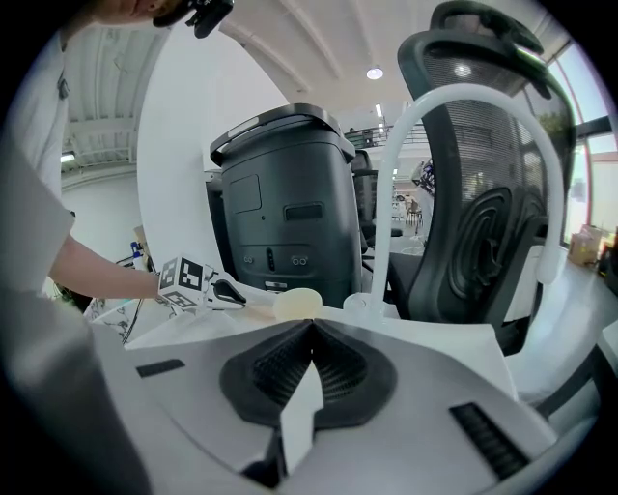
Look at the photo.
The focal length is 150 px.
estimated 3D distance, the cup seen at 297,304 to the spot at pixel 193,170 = 0.589 metres
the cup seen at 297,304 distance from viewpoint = 0.251 metres
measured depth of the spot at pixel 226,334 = 0.266 metres
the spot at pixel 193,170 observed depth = 0.415 metres
